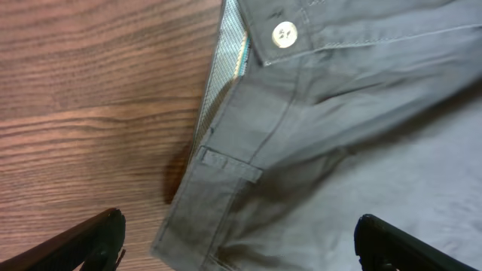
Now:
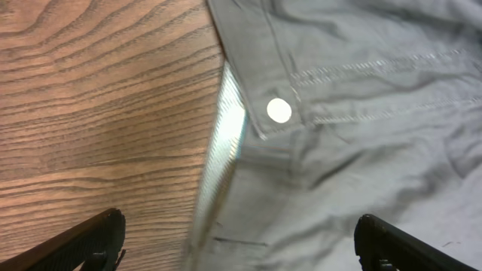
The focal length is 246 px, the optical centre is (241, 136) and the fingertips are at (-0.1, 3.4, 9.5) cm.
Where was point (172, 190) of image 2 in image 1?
[184, 133]
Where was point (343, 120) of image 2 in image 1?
[356, 44]
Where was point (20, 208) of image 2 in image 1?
[36, 145]
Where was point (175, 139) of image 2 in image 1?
[188, 79]
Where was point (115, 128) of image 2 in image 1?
[126, 66]
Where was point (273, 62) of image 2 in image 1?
out of view
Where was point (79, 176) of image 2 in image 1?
[91, 115]
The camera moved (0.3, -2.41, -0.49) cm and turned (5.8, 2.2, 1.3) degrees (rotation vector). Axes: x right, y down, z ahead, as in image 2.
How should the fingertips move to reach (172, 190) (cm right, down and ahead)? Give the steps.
Match in image 1: (184, 133)
Lens distortion: small
With the camera's turn undone = (184, 133) rotated by (-5.8, -2.2, -1.3) degrees = (174, 159)
Parallax in y = 159 - 190 = -31 px
Pixels from centre = 159 - 136 = 23 px
Depth = (focal length · move down - pixels from centre · move ahead) / parallax = (246 · (-2.41) - 23 · (-0.49)) / (-31) = (-592.86 - (-11.27)) / (-31) = -581.59 / (-31) = 18.8 cm
Right of the camera = (x - centre x) · depth / focal length = (172 - 241) · 18.8 / 246 = -5.3 cm
Down from the camera = (y - centre y) · depth / focal length = (190 - 136) · 18.8 / 246 = 4.1 cm
From the fingertips = (right, down, depth) - fingertips = (-5.3, 4.1, 18.8) - (-0.1, 3.4, 9.5) = (-5.2, 0.7, 9.3) cm
Would closing now pinch that exact spot? no
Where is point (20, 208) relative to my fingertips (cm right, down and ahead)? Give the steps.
Match in image 1: (36, 145)
Lens distortion: small
With the camera's turn undone = (36, 145) rotated by (-5.8, -2.2, -1.3) degrees = (18, 176)
Parallax in y = 176 - 208 = -32 px
Pixels from centre = 176 - 136 = 40 px
Depth = (focal length · move down - pixels from centre · move ahead) / parallax = (246 · (-2.41) - 40 · (-0.49)) / (-32) = (-592.86 - (-19.6)) / (-32) = -573.26 / (-32) = 17.9 cm
Right of the camera ≈ -16.3 cm
Down from the camera ≈ 5.3 cm
From the fingertips = (right, down, depth) - fingertips = (-16.3, 5.3, 17.9) - (-0.1, 3.4, 9.5) = (-16.2, 1.9, 8.4) cm
Would closing now pinch that exact spot? no
